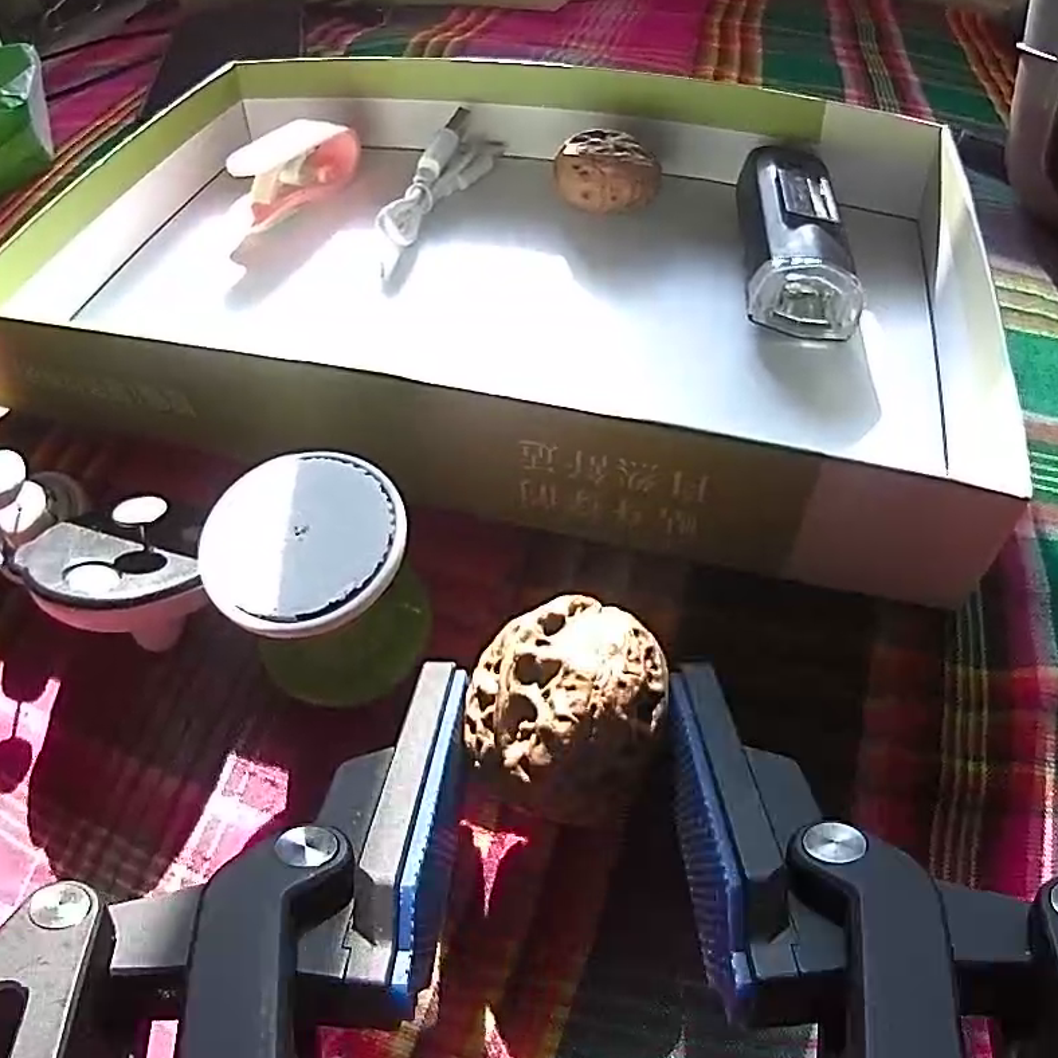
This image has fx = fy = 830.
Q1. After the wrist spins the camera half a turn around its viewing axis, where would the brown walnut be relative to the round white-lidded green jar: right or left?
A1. left

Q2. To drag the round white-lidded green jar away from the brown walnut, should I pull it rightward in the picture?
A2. no

